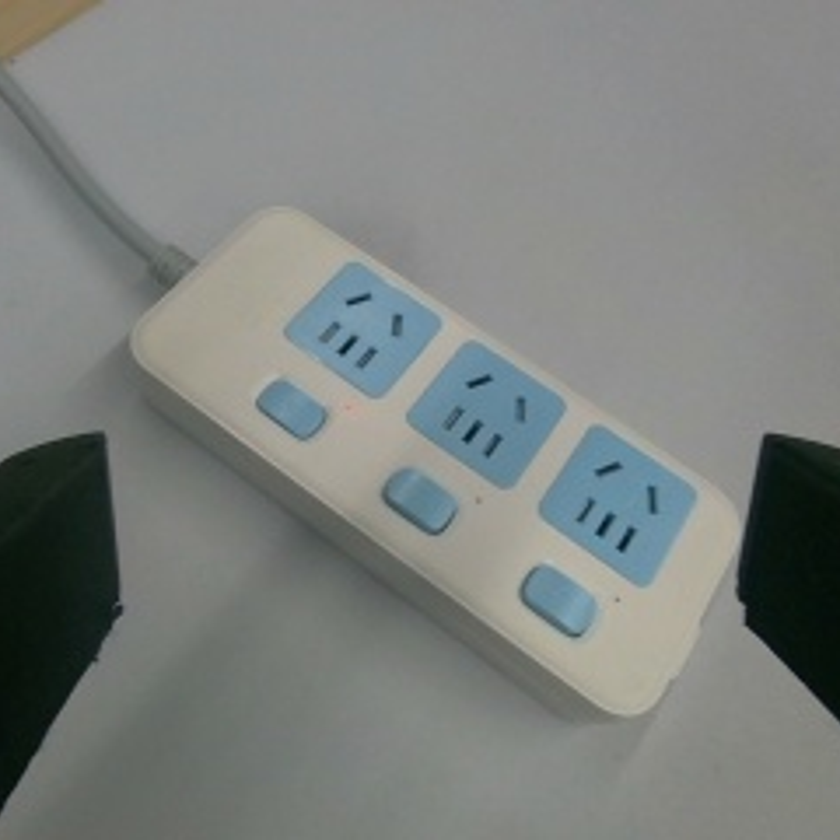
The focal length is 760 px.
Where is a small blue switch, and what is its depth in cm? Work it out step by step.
Position in the image: (554, 596)
Edges: (531, 579), (589, 623)
Apparent size = √((589 - 531)² + (623 - 579)²) = 73 px
Physical size ≈ 1.7 cm
Distance from the camera = focal length × physical size / apparent size = 760 × 1.7 / 73 = 17.7 cm
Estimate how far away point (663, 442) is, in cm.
24.3
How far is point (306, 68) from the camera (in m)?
0.296
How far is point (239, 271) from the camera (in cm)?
21.9
